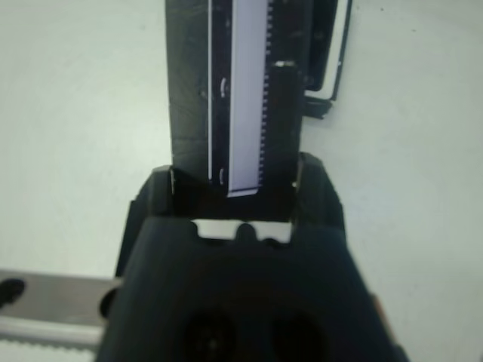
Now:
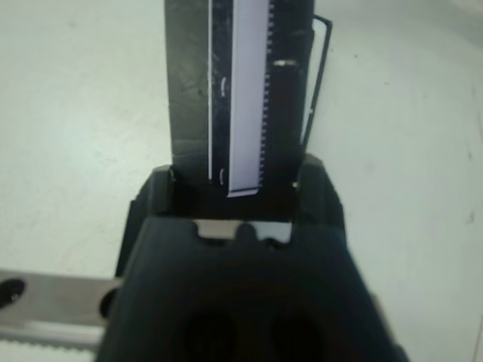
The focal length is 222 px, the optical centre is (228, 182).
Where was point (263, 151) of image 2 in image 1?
moved
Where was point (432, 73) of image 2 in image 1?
[461, 18]
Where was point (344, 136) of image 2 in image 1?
[374, 87]
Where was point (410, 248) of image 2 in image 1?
[442, 178]
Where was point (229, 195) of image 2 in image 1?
moved
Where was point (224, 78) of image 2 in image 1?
moved
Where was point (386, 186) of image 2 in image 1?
[417, 127]
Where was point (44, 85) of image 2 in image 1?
[128, 84]
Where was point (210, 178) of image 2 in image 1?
moved
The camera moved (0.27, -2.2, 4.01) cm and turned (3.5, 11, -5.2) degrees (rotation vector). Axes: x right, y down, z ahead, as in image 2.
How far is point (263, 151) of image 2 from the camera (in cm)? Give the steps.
Same point in image 1: it moved, so can't triangulate
Depth ≈ 9.5 cm
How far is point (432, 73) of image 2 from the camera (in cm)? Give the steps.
Same point in image 1: (461, 18)
Lens distortion: too large to triangulate
Depth ≈ 18.4 cm
